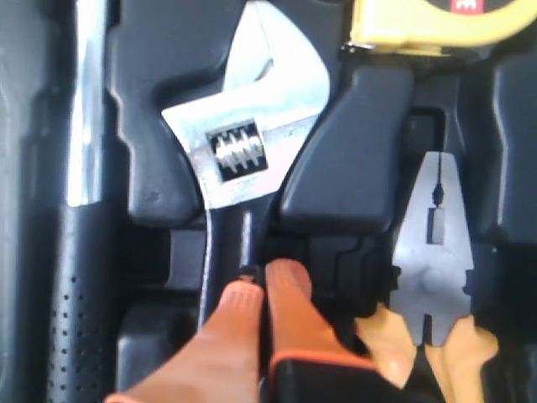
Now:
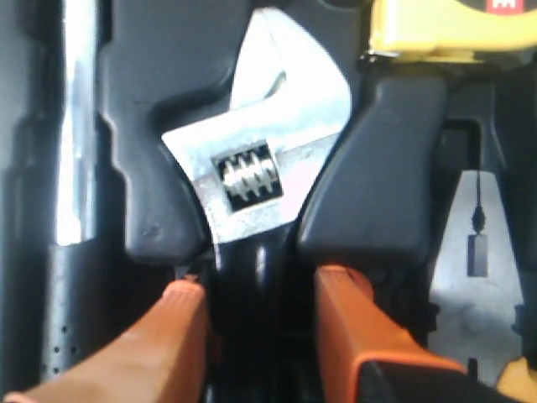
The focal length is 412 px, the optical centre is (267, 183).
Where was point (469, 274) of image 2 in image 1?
[428, 242]
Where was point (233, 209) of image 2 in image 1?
[224, 179]
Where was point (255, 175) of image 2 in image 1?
[244, 149]
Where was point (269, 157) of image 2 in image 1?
[257, 134]
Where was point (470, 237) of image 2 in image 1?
[430, 209]
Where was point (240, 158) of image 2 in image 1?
[231, 134]
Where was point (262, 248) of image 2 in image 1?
[248, 215]
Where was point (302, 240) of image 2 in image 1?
[284, 208]
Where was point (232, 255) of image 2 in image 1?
[221, 220]
